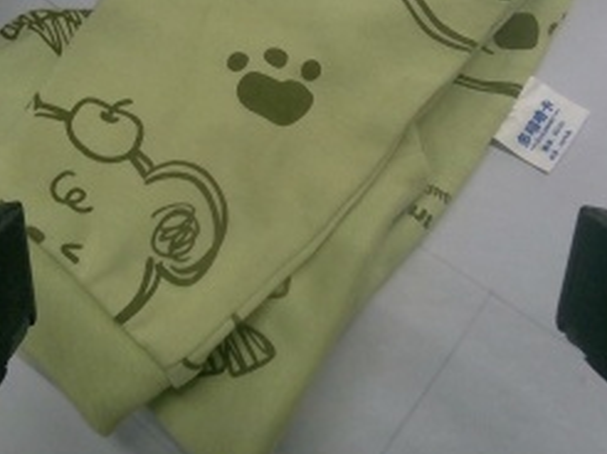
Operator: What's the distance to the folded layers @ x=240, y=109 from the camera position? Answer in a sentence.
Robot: The distance from the camera to the folded layers @ x=240, y=109 is 15.6 cm.
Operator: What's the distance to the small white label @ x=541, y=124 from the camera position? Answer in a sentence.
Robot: The distance from the camera to the small white label @ x=541, y=124 is 16.8 cm.
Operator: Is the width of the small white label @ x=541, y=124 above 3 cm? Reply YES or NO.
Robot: NO
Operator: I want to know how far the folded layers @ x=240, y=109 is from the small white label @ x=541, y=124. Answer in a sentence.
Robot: The Euclidean distance from the folded layers @ x=240, y=109 to the small white label @ x=541, y=124 measures 9.6 cm.
